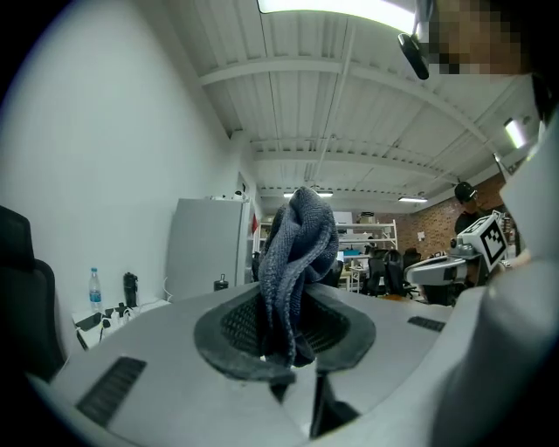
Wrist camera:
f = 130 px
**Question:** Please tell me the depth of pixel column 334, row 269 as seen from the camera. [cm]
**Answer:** approx. 157.9 centimetres

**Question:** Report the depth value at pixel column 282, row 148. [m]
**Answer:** approx. 2.224 metres

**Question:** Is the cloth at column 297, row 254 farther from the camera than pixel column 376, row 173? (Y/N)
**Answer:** N

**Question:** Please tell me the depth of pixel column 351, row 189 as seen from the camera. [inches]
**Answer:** approx. 138.8 inches

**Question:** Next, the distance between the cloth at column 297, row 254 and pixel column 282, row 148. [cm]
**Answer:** approx. 248.7 centimetres

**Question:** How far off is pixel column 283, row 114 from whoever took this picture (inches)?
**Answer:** approx. 61.0 inches

